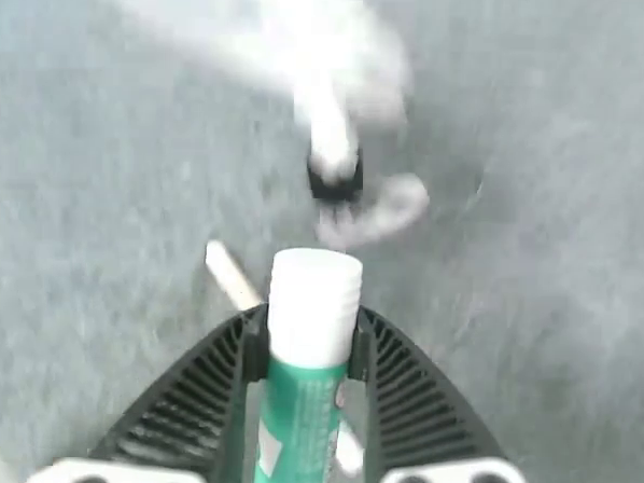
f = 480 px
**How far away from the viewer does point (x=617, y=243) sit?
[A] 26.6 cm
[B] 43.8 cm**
A

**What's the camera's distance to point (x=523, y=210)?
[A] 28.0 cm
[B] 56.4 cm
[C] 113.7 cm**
A

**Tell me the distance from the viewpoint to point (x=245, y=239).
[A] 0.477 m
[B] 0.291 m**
B

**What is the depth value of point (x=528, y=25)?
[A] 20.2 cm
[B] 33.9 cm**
B

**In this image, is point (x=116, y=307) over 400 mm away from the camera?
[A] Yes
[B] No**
B

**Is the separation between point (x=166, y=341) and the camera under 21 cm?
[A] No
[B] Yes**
A

